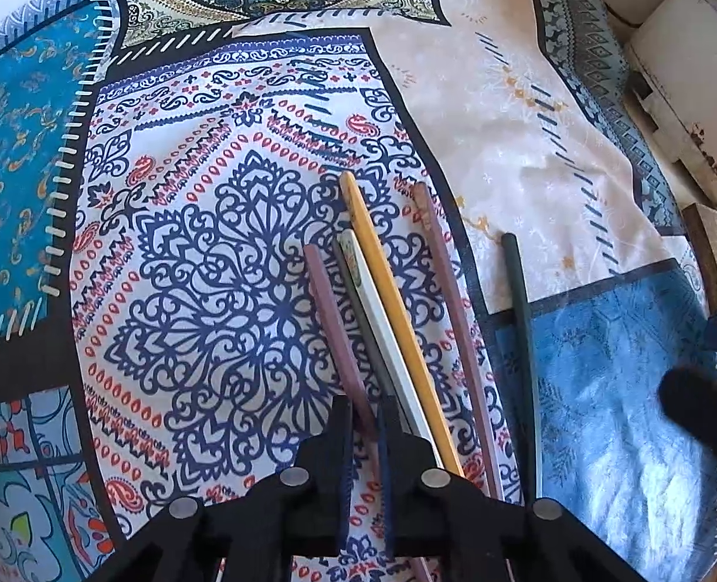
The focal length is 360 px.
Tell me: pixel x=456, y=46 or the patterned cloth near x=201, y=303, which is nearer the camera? patterned cloth near x=201, y=303
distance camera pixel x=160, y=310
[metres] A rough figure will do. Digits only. 0.12
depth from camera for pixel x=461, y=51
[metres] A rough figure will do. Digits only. 0.20
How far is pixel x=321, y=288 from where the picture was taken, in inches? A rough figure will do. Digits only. 5
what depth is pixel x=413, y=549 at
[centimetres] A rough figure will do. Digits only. 6
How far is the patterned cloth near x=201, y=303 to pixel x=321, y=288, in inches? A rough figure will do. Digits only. 2
